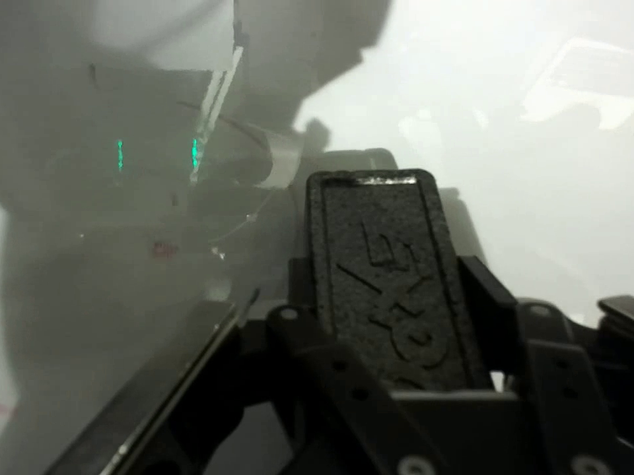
The camera sees the spot at (x=420, y=267) at a depth of 154 mm.
Looking at the spot at (x=428, y=262) and the spot at (x=514, y=446), what sits nearer the lens is the spot at (x=514, y=446).
The spot at (x=166, y=398) is at a depth of 90 mm.
The range from the camera to the spot at (x=92, y=429) is 82 mm.
The direct distance between the spot at (x=196, y=334) and the spot at (x=166, y=398) works out to 22 mm.
Measured point to point, the spot at (x=428, y=262) and the spot at (x=514, y=446) are 77 mm apart.
Judging by eye, the spot at (x=438, y=339) is 140 mm from the camera.
